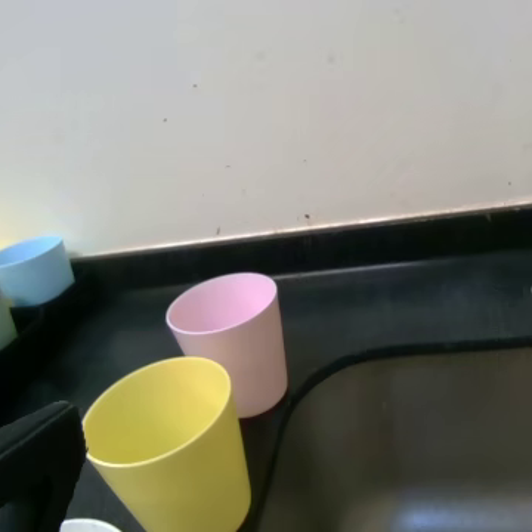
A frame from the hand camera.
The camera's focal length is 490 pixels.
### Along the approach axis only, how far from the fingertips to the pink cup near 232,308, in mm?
238 mm.

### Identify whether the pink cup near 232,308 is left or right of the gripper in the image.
Left.

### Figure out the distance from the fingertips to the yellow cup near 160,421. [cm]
21.0 cm.

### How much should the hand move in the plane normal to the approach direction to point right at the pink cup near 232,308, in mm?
Left by 68 mm and down by 122 mm.

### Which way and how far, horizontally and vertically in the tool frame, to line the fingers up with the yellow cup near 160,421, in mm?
Left by 93 mm and down by 133 mm.

